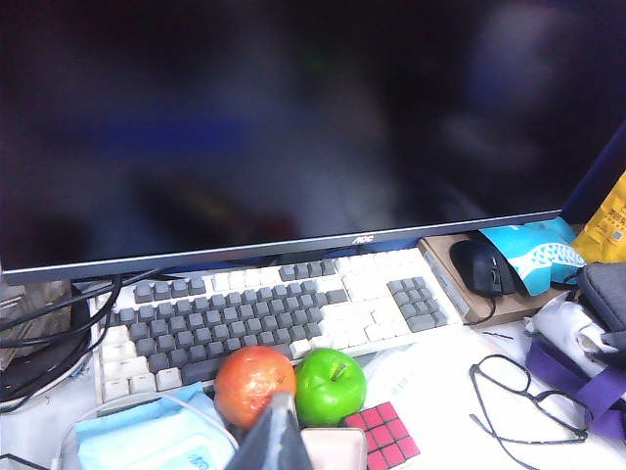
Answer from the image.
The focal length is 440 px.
Please compare the case located at x=337, y=451 and the mouse located at x=484, y=267 and say which is nearer to the camera.
For the case located at x=337, y=451 versus the mouse located at x=484, y=267, closer to the camera is the case.

Could you check if the spot at pixel x=145, y=171 is closer to the camera than 20 centimetres?
No.

Work out how far the spot at pixel x=611, y=433 is from the camera's viewpoint. (Unit: centimetres)
The spot at pixel x=611, y=433 appears at a camera distance of 52.8 centimetres.

Estimate how far from the lens the spot at pixel x=51, y=155 is. (Unit: centimetres)
The z-distance from the camera to the spot at pixel x=51, y=155 is 27.9 centimetres.

Would you say the spot at pixel x=286, y=179 or the spot at pixel x=554, y=272 is farther from the camera?
Depth comparison of the spot at pixel x=286, y=179 and the spot at pixel x=554, y=272: the farther is the spot at pixel x=554, y=272.

